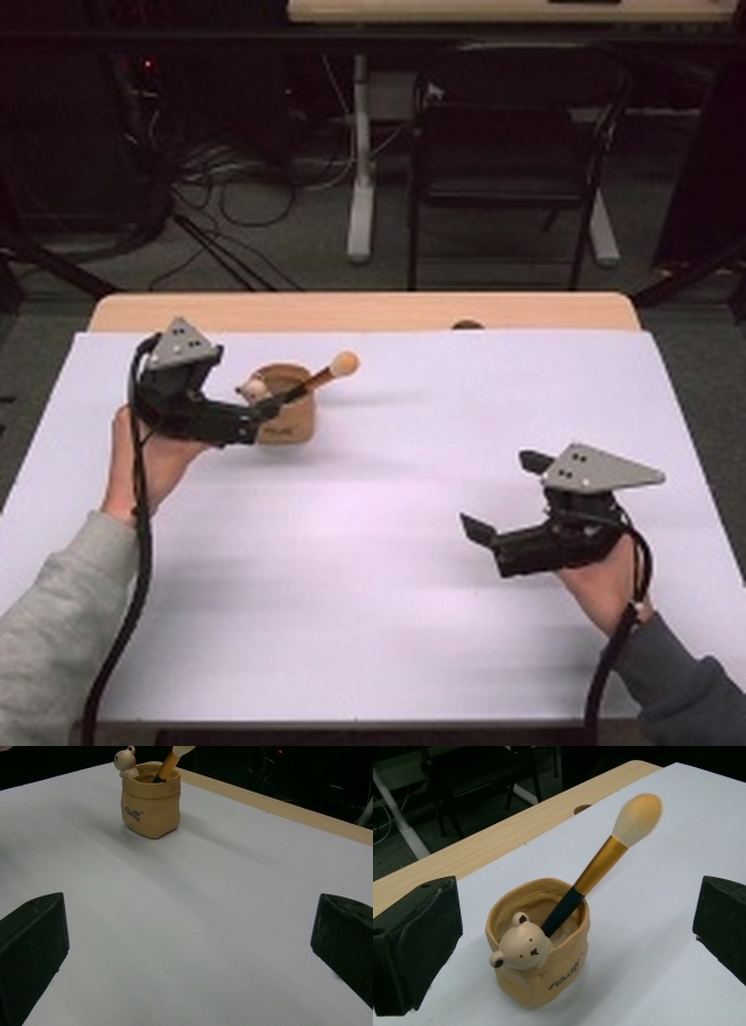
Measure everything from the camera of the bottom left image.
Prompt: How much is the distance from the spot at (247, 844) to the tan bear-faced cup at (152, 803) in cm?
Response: Somewhere around 13.3cm.

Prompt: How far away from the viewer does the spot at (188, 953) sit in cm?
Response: It's roughly 21.1cm from the lens.

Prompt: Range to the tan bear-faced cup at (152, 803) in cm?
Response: I'd say 30.8cm.

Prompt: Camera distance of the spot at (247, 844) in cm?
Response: Maybe 33.7cm.

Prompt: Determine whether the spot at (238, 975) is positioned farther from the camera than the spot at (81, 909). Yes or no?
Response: No.

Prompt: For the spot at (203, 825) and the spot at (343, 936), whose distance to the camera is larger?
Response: That's the spot at (203, 825).

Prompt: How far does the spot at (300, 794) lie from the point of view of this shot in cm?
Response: It's roughly 178.5cm from the lens.

